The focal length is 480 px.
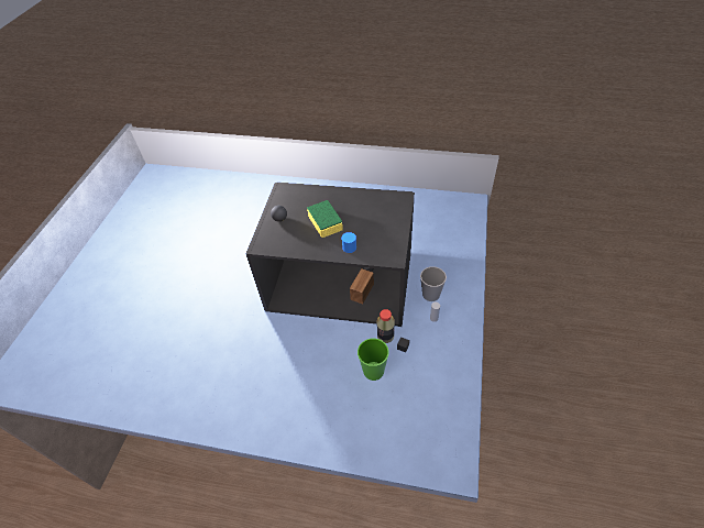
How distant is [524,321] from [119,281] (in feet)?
5.839

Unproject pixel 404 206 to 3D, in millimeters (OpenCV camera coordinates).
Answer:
(146, -161, 1352)

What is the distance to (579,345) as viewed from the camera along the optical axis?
224.1 centimetres

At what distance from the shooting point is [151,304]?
4.957 ft

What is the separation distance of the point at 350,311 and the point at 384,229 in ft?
0.950

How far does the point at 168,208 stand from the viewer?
1.795m

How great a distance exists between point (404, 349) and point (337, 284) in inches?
12.10

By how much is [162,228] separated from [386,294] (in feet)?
2.798

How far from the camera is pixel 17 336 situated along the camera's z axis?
1456mm

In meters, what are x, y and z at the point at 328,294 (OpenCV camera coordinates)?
(-0.073, 0.093, 1.486)

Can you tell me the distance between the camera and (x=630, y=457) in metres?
1.913

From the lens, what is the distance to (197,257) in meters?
1.627

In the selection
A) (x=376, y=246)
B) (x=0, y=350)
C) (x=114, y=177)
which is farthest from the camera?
(x=114, y=177)

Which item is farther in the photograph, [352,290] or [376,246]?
[352,290]

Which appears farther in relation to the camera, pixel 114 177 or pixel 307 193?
pixel 114 177

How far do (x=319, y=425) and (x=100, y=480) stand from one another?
124.4 cm

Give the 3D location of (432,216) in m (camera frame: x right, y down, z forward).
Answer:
(0.284, -0.168, 1.696)

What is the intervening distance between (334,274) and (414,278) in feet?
0.821

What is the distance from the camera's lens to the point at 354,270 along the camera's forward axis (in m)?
1.543

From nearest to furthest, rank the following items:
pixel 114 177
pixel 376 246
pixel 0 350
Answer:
pixel 376 246, pixel 0 350, pixel 114 177

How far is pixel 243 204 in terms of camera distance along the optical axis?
1789 mm

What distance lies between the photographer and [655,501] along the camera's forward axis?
1.807 meters
